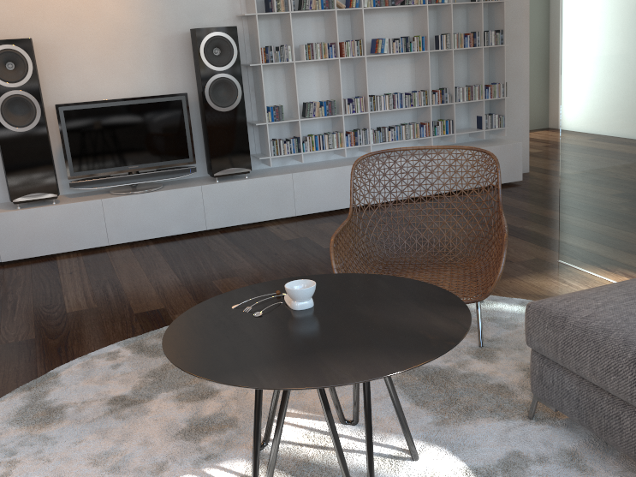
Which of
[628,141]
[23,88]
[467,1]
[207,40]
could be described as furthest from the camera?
[467,1]

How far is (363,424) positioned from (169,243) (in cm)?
284

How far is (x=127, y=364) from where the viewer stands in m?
3.09

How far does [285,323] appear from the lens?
210cm

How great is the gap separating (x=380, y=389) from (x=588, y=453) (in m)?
0.77

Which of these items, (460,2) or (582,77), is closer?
(582,77)

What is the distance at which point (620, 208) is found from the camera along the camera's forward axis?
3474mm

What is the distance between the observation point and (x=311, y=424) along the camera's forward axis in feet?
8.10

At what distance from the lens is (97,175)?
5026mm

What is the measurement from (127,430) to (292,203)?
299cm

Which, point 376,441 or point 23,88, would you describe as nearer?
point 376,441

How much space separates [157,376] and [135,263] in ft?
5.74

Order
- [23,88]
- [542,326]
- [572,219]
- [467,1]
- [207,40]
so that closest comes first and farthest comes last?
[542,326]
[572,219]
[23,88]
[207,40]
[467,1]

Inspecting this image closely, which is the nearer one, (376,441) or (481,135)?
(376,441)

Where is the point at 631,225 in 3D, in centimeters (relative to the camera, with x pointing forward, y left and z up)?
(342, -144, 6)

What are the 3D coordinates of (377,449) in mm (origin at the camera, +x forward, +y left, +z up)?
(2281, -183, -642)

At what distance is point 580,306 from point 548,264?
5.99 ft

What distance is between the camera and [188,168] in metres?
5.23

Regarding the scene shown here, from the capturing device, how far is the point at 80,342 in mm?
3404

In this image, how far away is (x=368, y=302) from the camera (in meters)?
2.20

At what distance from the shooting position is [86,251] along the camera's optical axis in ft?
16.3

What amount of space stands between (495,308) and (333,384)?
1.81 m

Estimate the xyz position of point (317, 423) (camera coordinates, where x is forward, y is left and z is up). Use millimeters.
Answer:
(2471, 2, -607)
